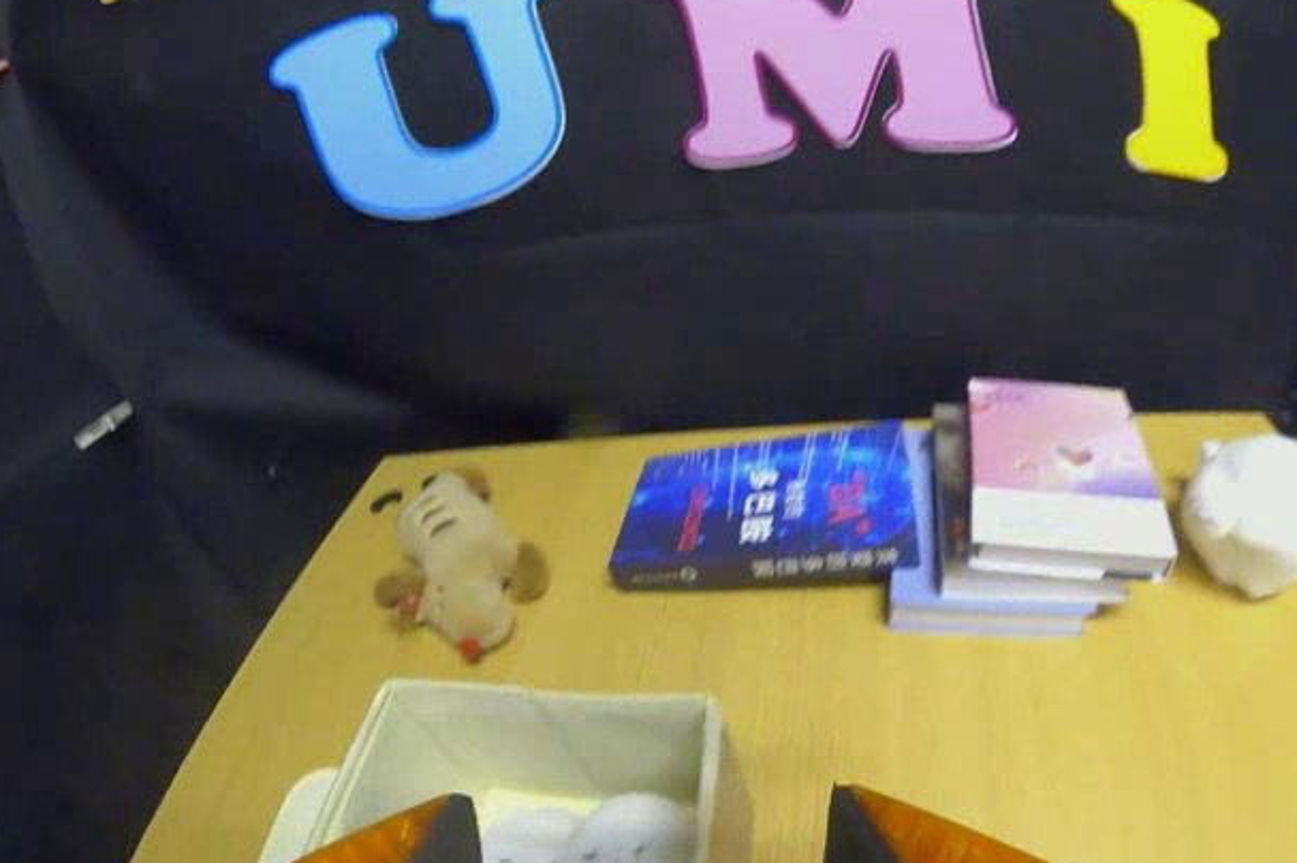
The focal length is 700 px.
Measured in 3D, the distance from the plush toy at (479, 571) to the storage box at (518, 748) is 24.8 cm.
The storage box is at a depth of 40.8 cm.
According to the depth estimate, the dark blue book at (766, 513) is 59.7 cm from the camera.
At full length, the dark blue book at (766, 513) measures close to 26.0 cm.
